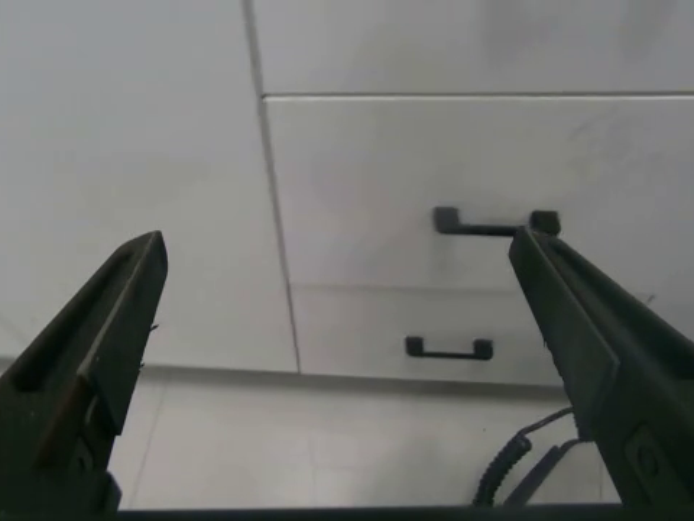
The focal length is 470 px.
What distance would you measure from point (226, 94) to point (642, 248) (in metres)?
0.343

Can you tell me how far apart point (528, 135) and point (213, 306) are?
1.048 feet

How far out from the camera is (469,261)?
40.5 centimetres

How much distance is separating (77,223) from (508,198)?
341mm

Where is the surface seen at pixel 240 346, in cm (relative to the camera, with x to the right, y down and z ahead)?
(-12.1, 9.7, 52.4)

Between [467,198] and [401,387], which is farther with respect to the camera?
[401,387]

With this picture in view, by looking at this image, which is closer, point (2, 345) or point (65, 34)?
point (65, 34)

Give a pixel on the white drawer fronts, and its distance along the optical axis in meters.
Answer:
[498, 188], 0.350 meters

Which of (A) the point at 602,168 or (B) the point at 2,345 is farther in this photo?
(B) the point at 2,345

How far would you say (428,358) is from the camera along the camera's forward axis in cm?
51.6

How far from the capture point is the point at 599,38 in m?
0.281

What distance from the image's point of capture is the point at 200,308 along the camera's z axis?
473 mm

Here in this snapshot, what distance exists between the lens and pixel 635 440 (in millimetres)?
83

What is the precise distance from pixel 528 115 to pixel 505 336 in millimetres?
249

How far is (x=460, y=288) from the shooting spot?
1.415ft

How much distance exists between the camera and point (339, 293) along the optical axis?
43.6cm

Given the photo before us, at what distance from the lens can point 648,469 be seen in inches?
3.17

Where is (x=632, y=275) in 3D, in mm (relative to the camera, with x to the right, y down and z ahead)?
(242, 13, 423)
